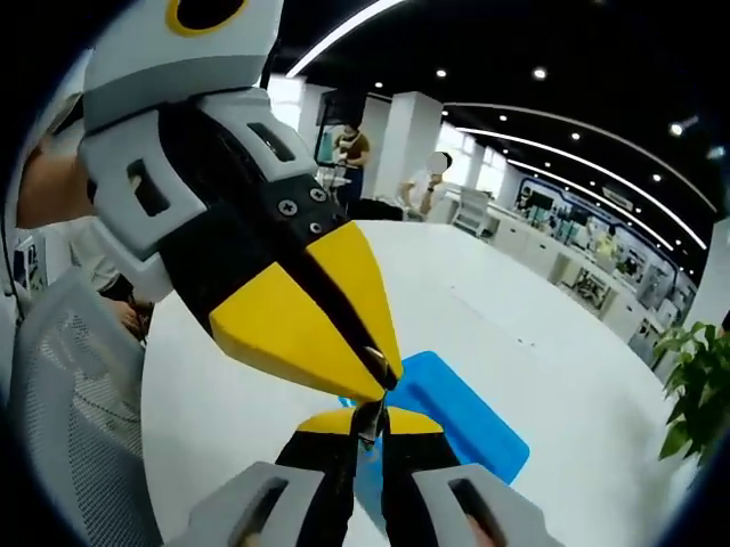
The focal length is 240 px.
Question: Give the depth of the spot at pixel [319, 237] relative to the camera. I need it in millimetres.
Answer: ~61 millimetres

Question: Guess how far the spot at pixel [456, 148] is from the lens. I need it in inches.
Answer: ~176 inches

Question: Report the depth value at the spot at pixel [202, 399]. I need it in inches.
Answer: ~8 inches

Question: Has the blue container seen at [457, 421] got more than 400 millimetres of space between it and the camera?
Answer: no

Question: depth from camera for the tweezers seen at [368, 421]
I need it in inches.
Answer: ~3 inches

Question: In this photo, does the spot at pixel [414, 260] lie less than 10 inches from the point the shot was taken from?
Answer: no

